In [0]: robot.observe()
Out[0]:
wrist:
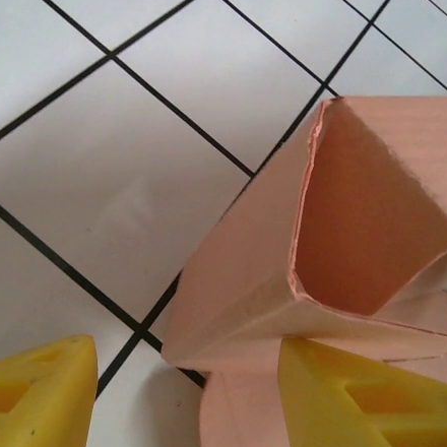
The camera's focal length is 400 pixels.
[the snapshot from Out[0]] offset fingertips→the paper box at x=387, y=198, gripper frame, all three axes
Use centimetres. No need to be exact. 4cm to the right, 4cm up, 0cm back
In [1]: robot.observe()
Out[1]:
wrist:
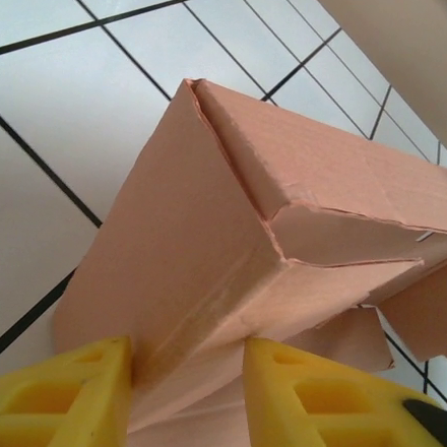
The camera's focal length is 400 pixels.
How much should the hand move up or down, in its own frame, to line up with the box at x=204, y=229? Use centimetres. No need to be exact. 4cm up
